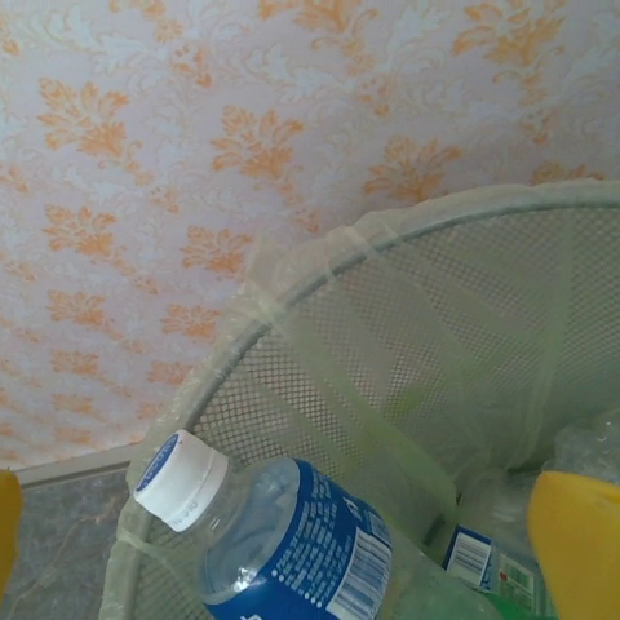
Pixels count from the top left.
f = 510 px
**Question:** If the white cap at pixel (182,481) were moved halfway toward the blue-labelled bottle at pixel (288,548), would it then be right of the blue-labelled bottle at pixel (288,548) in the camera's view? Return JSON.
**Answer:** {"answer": "no"}

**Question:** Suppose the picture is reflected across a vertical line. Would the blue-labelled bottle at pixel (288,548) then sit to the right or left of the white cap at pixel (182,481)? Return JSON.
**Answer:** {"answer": "left"}

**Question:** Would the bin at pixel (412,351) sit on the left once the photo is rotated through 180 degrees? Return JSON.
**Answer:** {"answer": "yes"}

